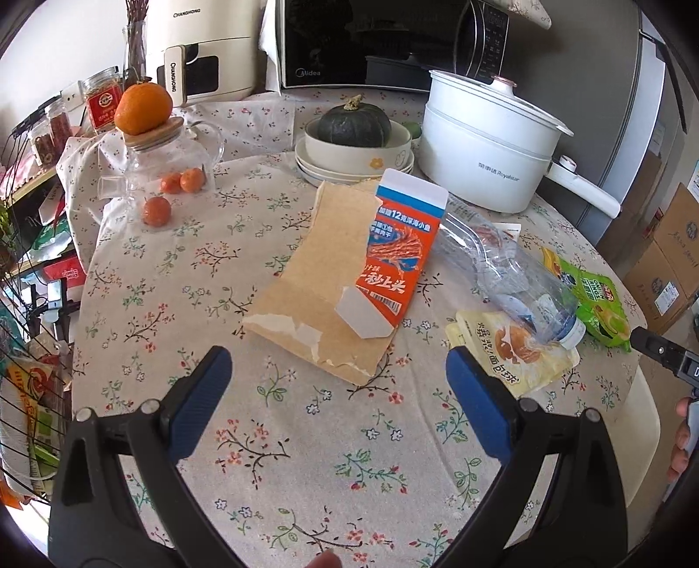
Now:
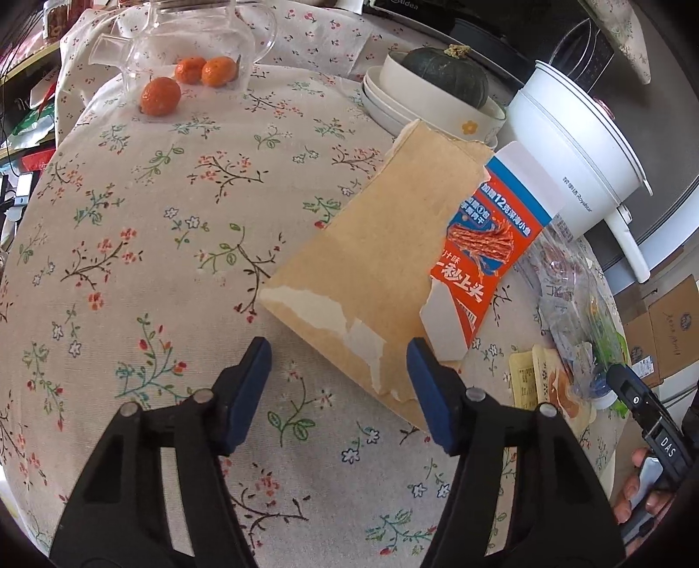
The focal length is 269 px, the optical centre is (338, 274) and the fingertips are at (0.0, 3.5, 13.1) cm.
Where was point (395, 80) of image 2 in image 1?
[313, 149]
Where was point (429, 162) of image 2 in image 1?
[342, 207]
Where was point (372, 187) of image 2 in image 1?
[308, 238]
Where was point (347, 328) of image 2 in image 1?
[295, 329]
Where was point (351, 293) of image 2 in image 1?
[299, 309]
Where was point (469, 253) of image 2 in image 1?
[389, 260]
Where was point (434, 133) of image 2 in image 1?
[338, 186]
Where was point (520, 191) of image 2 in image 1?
[410, 201]
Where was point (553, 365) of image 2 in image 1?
[500, 324]
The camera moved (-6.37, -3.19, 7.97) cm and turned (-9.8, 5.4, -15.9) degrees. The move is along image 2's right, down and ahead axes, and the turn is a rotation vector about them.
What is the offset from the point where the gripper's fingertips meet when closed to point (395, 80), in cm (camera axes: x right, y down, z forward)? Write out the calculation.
Same point in image 1: (313, 149)
Lens distortion: too large to triangulate
Depth by eye ≈ 20.6 cm
Right of the camera ≈ 5.5 cm
Down from the camera ≈ -18.8 cm
From the fingertips = (right, down, depth) - fingertips = (5.5, -18.8, 20.6) - (0.0, 3.5, 13.1) = (5.5, -22.3, 7.5) cm
If I closed now, would that point be between the fingertips? no
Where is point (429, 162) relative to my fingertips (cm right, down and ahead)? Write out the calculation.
Same point in image 1: (342, 207)
Lens distortion: too large to triangulate
Depth by eye ≈ 17.6 cm
Right of the camera ≈ 6.7 cm
Down from the camera ≈ -8.2 cm
From the fingertips = (right, down, depth) - fingertips = (6.7, -8.2, 17.6) - (0.0, 3.5, 13.1) = (6.7, -11.7, 4.5) cm
If I closed now, would that point be between the fingertips? no
